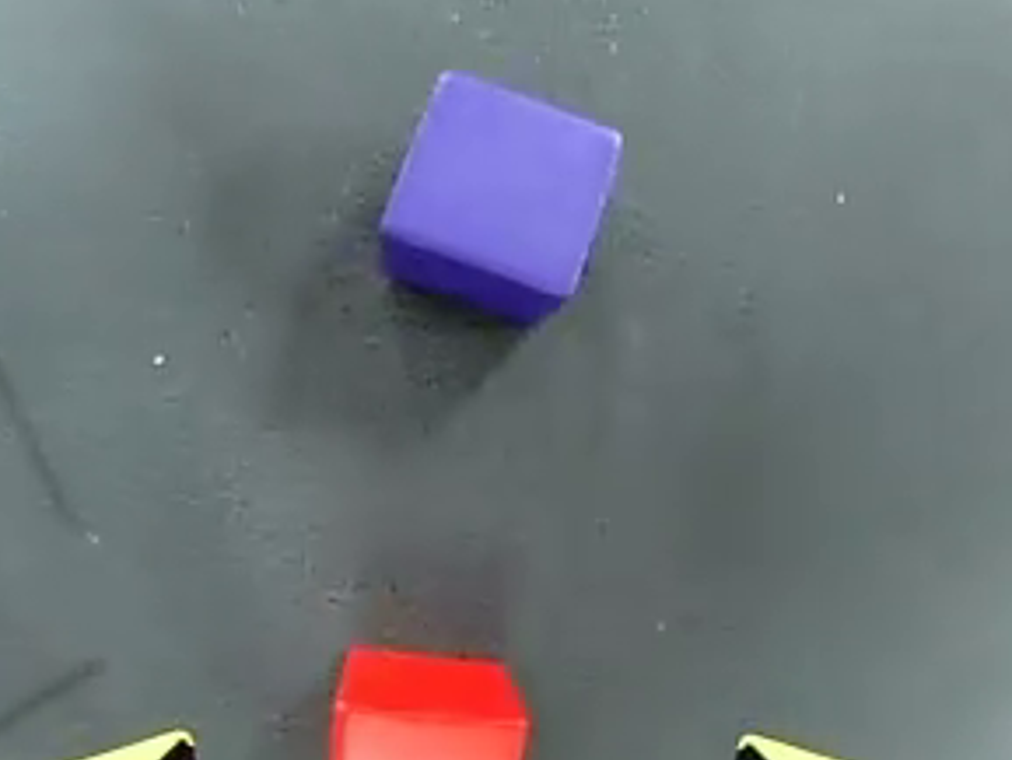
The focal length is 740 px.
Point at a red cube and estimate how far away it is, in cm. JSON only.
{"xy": [432, 726], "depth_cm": 10.8}
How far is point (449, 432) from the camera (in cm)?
13.4
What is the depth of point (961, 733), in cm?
14.7
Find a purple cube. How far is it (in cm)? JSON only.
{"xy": [491, 215], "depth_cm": 10.3}
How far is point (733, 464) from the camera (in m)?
0.14
